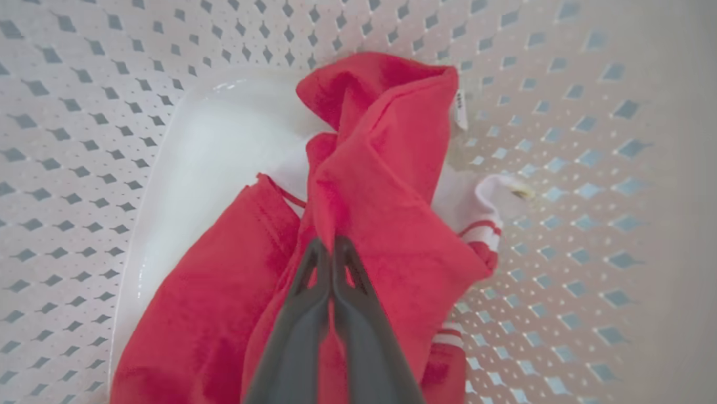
Pixel (39, 126) — depth? -> 11.5 cm
Tell me how far into the scene pixel (144, 163) sits, measured from the camera. -> 17.9 cm
Which sits closer to the camera, pixel (158, 172) or pixel (64, 291), in this frame? -> pixel (64, 291)
